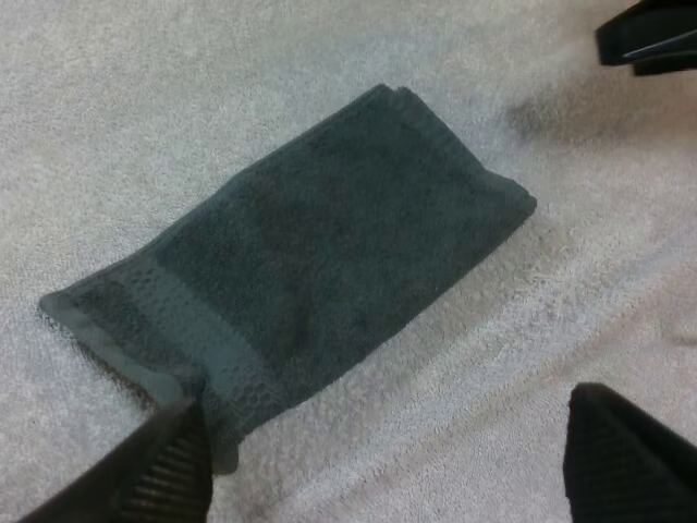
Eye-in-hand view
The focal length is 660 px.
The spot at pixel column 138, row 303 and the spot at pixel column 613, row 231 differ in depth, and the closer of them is the spot at pixel column 138, row 303.
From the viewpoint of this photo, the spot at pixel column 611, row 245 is 18 in away.
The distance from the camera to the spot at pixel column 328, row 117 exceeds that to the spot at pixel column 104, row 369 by 4 in.
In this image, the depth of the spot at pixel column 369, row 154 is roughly 18 in.
